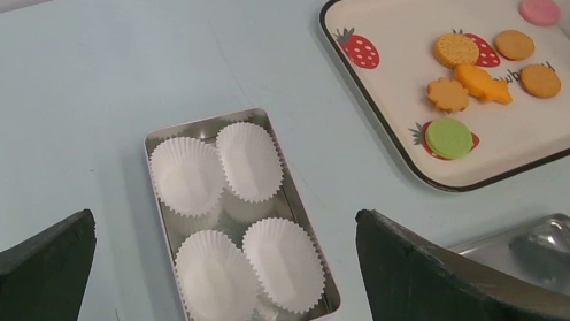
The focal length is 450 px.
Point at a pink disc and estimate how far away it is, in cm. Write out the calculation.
Position in the image: (538, 7)
Edge pixels: (519, 5), (559, 15)
Size in pixels = sqrt((559 - 519)^2 + (15 - 5)^2) = 41 px
Actual size ≈ 4.6 cm
Distance from the camera = focal length * actual size / size in pixels = 450 * 4.6 / 41 = 50.5 cm
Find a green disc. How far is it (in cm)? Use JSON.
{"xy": [448, 136], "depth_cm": 44.1}
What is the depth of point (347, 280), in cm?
38.2
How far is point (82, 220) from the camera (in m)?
0.138
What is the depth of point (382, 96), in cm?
47.0
